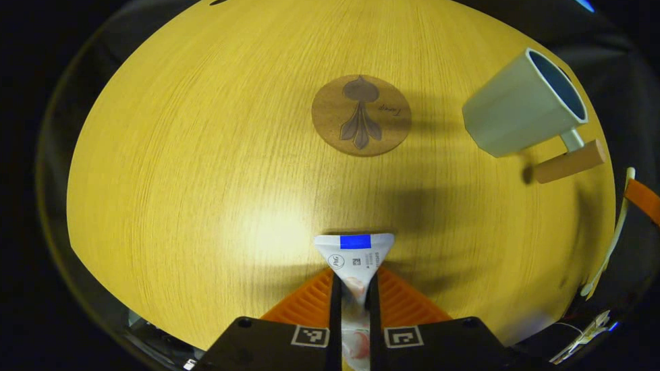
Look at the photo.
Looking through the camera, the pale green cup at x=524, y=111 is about 9.3 centimeters away.
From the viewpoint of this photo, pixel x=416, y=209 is 14.9 centimeters away.
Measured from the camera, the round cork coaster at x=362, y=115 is 16.1 centimeters away.
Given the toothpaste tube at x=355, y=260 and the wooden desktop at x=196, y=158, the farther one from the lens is the wooden desktop.
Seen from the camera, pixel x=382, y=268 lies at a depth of 13.5 centimeters.
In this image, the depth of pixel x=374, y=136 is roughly 15.8 centimeters.
